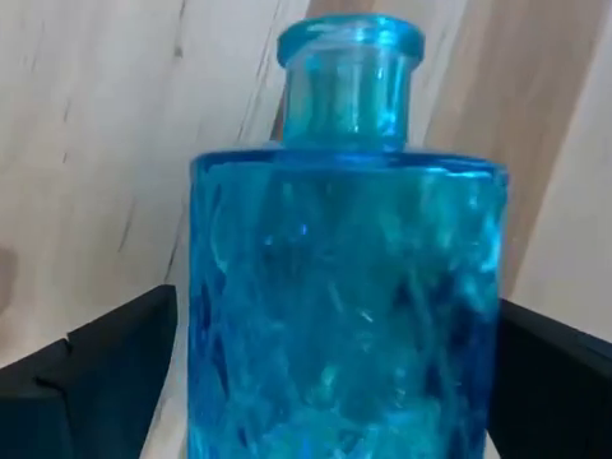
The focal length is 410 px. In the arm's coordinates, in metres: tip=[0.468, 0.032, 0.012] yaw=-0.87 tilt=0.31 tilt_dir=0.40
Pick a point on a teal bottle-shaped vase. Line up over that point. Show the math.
Teal bottle-shaped vase: at (348, 225)
Where the gripper would land: (310, 300)
Gap right in the image ≈ -0.002 m
Gap up in the image ≈ 0.023 m
Image right, in the arm's axes = (cos(yaw), sin(yaw)) = (cos(-0.87), sin(-0.87)) = (0.645, -0.764)
Image up, in the arm's axes = (-sin(yaw), cos(yaw)) = (0.764, 0.645)
Move = gap right × image right + gap up × image up = -0.002 × (0.645, -0.764) + 0.023 × (0.764, 0.645) = (0.016, 0.016) m
New position = tip + move = (0.468, 0.032) + (0.016, 0.016) = (0.484, 0.048) m
Distance to move = √(0.016² + 0.016²) = 0.023 m
Lined up before moving (within 0.02 m)? 0.023 ≥ 0.02, so no
